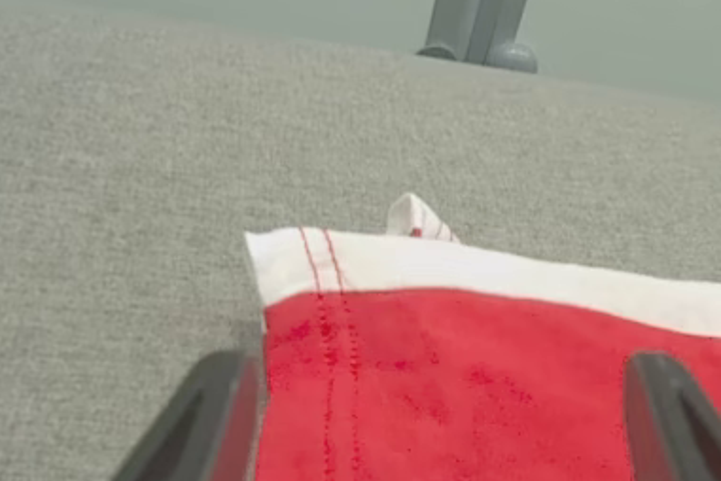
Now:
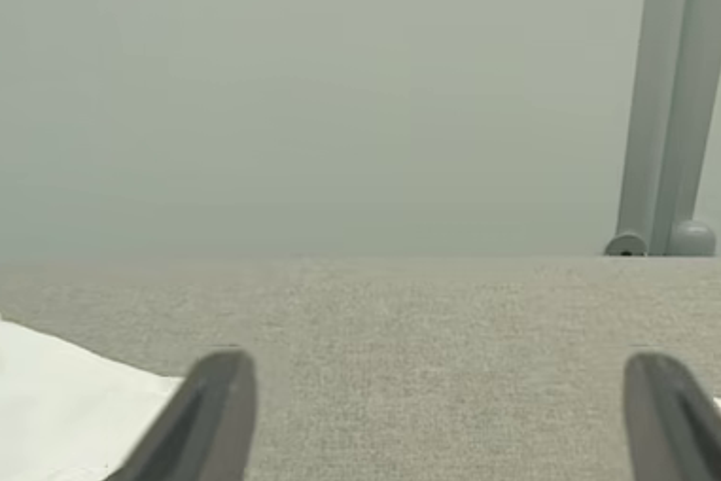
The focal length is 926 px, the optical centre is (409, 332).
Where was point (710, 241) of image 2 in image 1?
[531, 66]
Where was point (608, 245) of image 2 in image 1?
[413, 52]
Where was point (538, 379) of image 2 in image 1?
[240, 192]
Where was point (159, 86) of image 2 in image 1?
out of view
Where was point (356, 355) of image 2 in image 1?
out of view
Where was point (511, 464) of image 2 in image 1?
[161, 313]
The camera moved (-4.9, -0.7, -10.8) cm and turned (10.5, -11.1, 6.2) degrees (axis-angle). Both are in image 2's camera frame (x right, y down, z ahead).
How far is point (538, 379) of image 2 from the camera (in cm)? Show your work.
In image 1: (240, 192)
Lens distortion: small
Corrected for the turn = (240, 192) rotated by (-10.5, 11.1, -6.2) degrees = (417, 373)
Shift in x = 417 - 538 = -121 px
Pixels from centre = 417 - 409 = 8 px
Depth = (focal length × move right - pixels from centre × move ahead) / shift = (926 × (-4.9) - 8 × (-10.8)) / (-121) = (-4537.4 - (-86.4)) / (-121) = -4451 / (-121) = 36.8 cm
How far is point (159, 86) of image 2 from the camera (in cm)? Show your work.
In image 1: out of view, so can't triangulate
Depth ≈ 72.0 cm
